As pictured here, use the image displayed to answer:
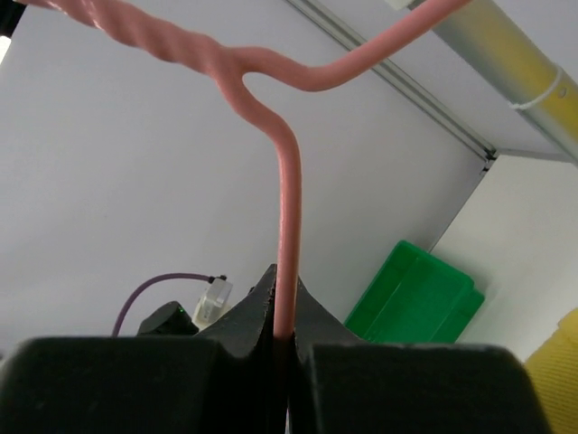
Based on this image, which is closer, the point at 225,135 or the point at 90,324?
the point at 225,135

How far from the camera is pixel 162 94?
27.33 inches

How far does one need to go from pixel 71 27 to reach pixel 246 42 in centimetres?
31.9

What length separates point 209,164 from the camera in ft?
2.435

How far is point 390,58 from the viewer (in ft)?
2.337

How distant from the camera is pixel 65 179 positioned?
27.73 inches

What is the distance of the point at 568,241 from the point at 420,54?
0.393 meters

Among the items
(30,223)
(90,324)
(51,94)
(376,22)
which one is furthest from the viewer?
(90,324)

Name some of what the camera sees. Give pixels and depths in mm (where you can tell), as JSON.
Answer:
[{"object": "rail", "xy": [506, 54], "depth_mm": 133}, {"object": "pink wire", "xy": [287, 200]}]

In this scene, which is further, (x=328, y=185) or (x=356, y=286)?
(x=356, y=286)

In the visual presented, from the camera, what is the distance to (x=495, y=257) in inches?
25.34

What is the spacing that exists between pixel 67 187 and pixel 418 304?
2.508ft

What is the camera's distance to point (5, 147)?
2.210 ft

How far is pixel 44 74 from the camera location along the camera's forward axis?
2.147 ft

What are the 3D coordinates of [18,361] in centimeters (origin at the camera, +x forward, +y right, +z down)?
(3.3, -2.6, 1.3)

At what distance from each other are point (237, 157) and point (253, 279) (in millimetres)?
282

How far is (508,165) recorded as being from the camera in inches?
28.63

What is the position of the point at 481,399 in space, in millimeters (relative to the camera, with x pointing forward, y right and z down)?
(31, 17, 16)
